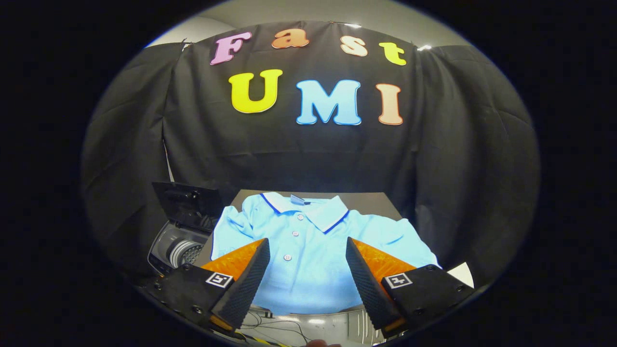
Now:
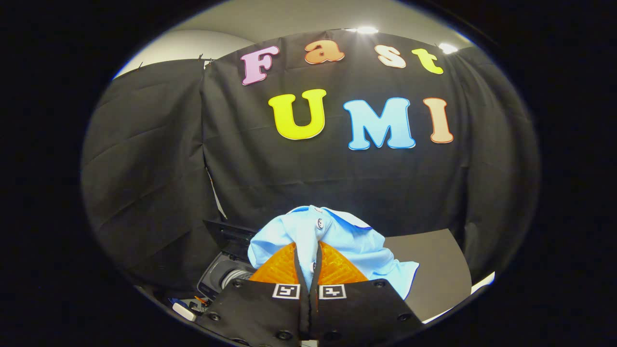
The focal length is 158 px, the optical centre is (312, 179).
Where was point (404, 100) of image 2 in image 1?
[355, 82]
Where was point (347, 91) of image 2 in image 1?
[303, 72]
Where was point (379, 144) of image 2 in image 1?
[325, 120]
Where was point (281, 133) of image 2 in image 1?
[234, 107]
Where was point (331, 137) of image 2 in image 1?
[282, 112]
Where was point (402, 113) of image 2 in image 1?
[351, 93]
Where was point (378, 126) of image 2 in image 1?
[326, 104]
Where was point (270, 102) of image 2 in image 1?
[230, 79]
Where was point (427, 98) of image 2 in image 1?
[381, 84]
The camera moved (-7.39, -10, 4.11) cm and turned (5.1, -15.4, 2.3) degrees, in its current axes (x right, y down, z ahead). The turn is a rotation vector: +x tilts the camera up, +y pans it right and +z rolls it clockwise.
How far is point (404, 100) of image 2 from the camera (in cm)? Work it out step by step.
In image 1: (355, 82)
Lens distortion: too large to triangulate
Estimated depth ~ 63.5 cm
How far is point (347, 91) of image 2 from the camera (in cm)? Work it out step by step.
In image 1: (303, 72)
Lens distortion: too large to triangulate
Estimated depth ~ 70.7 cm
